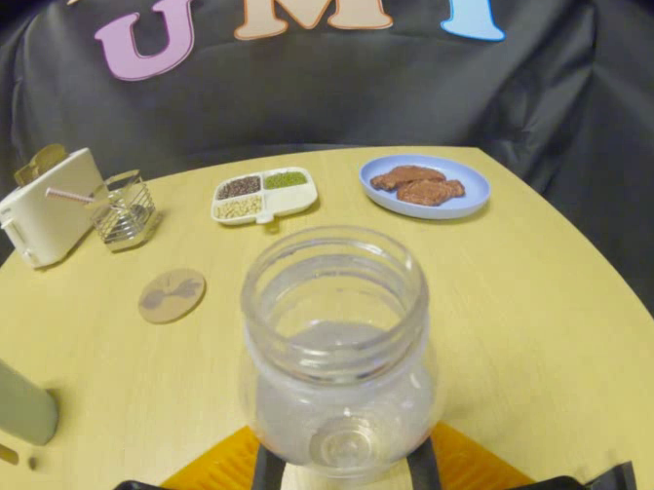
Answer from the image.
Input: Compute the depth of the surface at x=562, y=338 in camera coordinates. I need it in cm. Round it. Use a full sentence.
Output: Relative to the camera, the surface at x=562, y=338 sits at a depth of 24 centimeters.
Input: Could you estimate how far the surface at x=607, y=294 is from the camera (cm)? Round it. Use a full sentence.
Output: The camera is separated from the surface at x=607, y=294 by 28 centimeters.
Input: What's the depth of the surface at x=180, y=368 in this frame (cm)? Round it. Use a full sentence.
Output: Seen from the camera, the surface at x=180, y=368 lies at a depth of 25 centimeters.
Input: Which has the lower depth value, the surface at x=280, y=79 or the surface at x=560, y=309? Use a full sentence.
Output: Comparing the surface at x=280, y=79 and the surface at x=560, y=309, the smaller distance from the camera belongs to the surface at x=560, y=309.
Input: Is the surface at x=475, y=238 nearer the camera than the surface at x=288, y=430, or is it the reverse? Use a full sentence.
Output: Of the surface at x=288, y=430 and the surface at x=475, y=238, the one nearer the lens is the surface at x=288, y=430.
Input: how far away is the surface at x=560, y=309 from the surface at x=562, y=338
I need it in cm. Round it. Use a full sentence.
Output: Taking depth into account, the surface at x=562, y=338 and the surface at x=560, y=309 are 4 centimeters apart.
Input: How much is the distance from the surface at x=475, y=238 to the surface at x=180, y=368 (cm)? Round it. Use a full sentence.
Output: The distance separating the surface at x=475, y=238 and the surface at x=180, y=368 is roughly 37 centimeters.
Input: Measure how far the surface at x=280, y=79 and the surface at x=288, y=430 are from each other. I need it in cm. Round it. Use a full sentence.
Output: The surface at x=288, y=430 lies at a distance from the surface at x=280, y=79 of about 78 centimeters.
